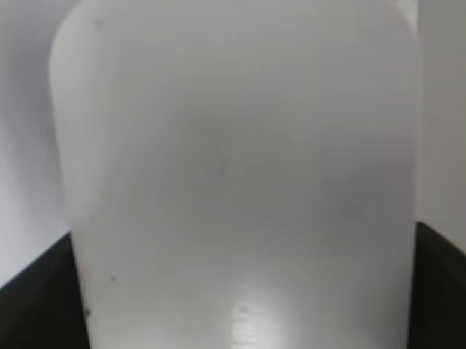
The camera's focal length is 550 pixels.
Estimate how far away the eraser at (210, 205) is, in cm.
9.4
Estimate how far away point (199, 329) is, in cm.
10.2
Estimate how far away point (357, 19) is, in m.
0.085
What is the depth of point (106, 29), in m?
0.085
